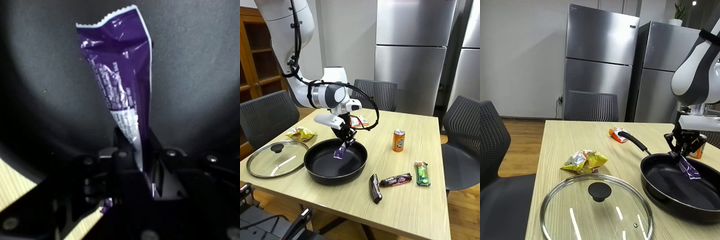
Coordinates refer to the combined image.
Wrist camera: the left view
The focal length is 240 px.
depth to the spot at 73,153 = 24.3 centimeters
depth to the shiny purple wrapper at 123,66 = 13.4 centimeters
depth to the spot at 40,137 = 22.6 centimeters
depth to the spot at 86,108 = 23.6 centimeters
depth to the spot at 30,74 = 21.8 centimeters
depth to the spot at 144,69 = 14.0 centimeters
